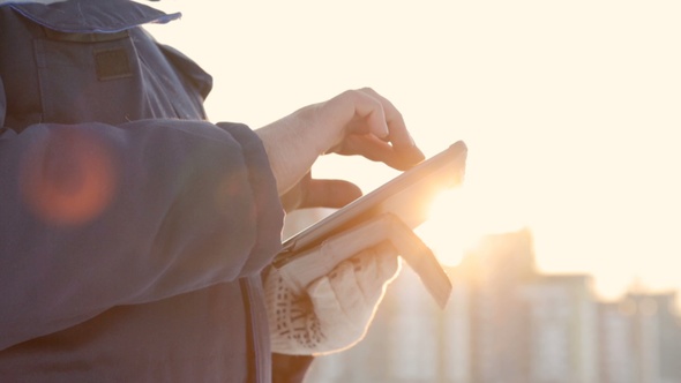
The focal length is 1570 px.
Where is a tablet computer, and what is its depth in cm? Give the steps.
Pixel: (387, 201)
Edges: (274, 263), (465, 162)
Apparent size = sqrt((465 - 274)**2 + (263 - 162)**2) = 216 px
Actual size ~ 21.0 cm
Distance from the camera = focal length * actual size / apparent size = 1570 * 21.0 / 216 = 152.6 cm
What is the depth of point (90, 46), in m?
1.425
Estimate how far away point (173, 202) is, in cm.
128.5
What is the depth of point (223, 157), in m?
1.307
